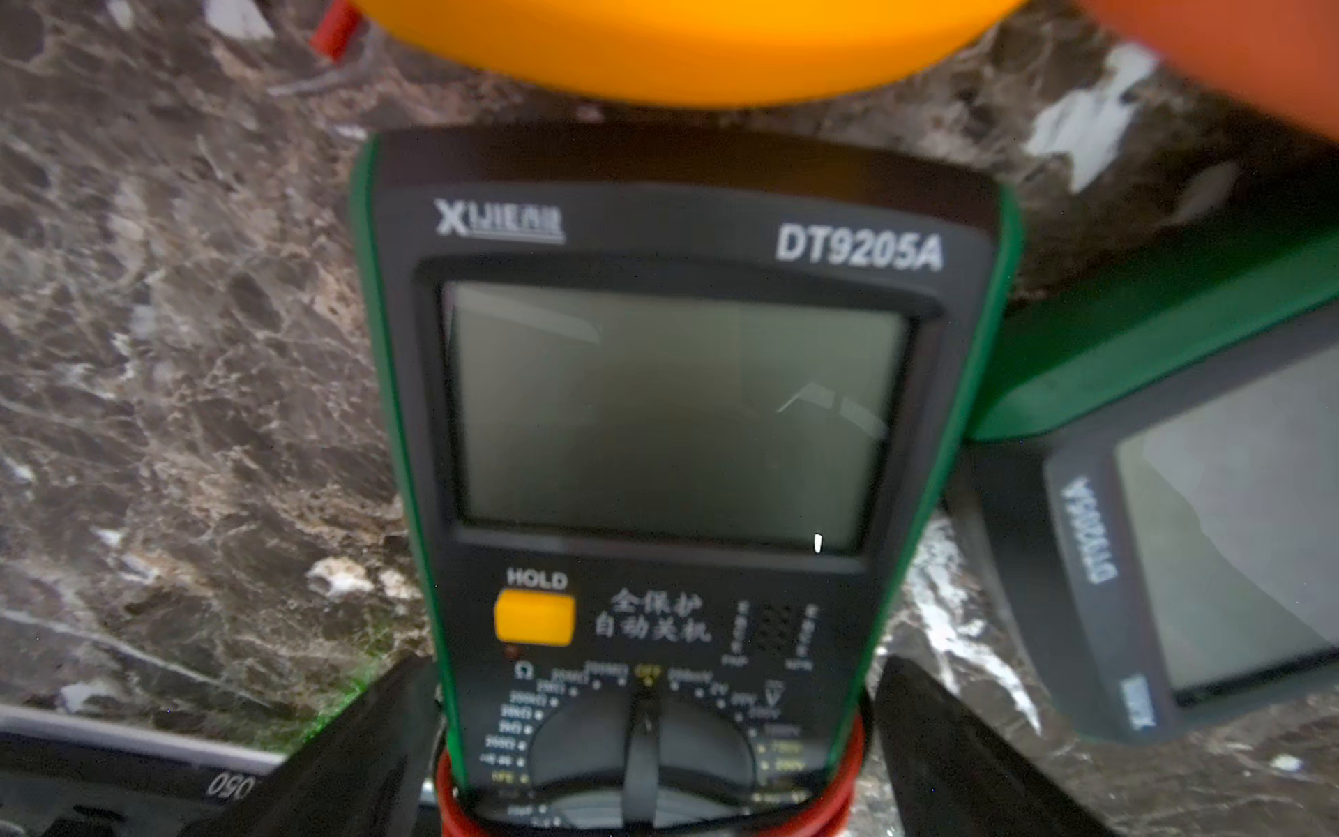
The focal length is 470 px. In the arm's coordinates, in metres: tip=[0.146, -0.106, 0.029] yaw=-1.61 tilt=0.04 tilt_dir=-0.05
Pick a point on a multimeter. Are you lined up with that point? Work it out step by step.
Multimeter: pixel (653, 405)
Spot straight below the gripper: (654, 682)
Error right in the picture ~ 0.001 m
Error up in the picture ~ 0.060 m
Picture right, in the arm's axes = (cos(yaw), sin(yaw)) = (cos(-1.61), sin(-1.61)) = (-0.039, -0.999)
Picture up, in the arm's axes = (-sin(yaw), cos(yaw)) = (0.999, -0.039)
Move = error right * picture right + error up * picture up = 0.001 * (-0.039, -0.999) + 0.060 * (0.999, -0.039) = (0.060, -0.003) m
Goal = tip + move = (0.146, -0.106) + (0.060, -0.003) = (0.206, -0.109) m
Length of the move = sqrt(0.060**2 + (-0.003)**2) = 0.060 m
Lined up (within 0.02 m)? 0.060 >= 0.02, so no
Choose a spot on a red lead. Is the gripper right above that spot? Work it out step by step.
Red lead: pixel (452, 805)
Spot straight below the gripper: (654, 682)
Error right in the picture ~ -0.040 m
Error up in the picture ~ -0.022 m
Picture right, in the arm's axes = (cos(yaw), sin(yaw)) = (cos(-1.61), sin(-1.61)) = (-0.039, -0.999)
Picture up, in the arm's axes = (-sin(yaw), cos(yaw)) = (0.999, -0.039)
Move = error right * picture right + error up * picture up = -0.040 * (-0.039, -0.999) + (-0.022) * (0.999, -0.039) = (-0.020, 0.041) m
Goal = tip + move = (0.146, -0.106) + (-0.020, 0.041) = (0.126, -0.065) m
Length of the move = sqrt((-0.020)**2 + 0.041**2) = 0.046 m
Lined up (within 0.02 m)? 0.046 >= 0.02, so no
